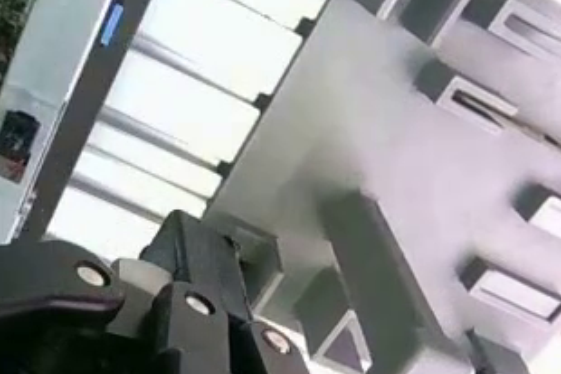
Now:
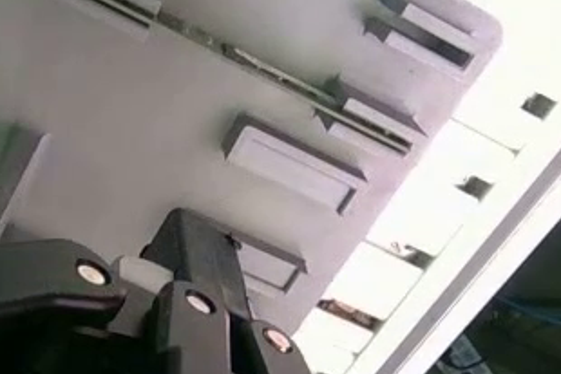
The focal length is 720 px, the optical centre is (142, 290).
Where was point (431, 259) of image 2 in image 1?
out of view
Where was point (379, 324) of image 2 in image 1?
out of view
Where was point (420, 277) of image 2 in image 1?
out of view
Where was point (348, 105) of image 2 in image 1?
out of view
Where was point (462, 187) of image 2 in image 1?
out of view
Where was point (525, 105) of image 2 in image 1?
out of view
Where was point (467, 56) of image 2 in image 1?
out of view
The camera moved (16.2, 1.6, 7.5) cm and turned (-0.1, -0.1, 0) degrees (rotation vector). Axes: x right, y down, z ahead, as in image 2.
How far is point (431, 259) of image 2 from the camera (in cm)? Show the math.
Match in image 1: out of view, so can't triangulate
Estimated depth ≈ 32.9 cm
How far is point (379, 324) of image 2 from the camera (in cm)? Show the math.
Match in image 1: out of view, so can't triangulate
Estimated depth ≈ 34.8 cm
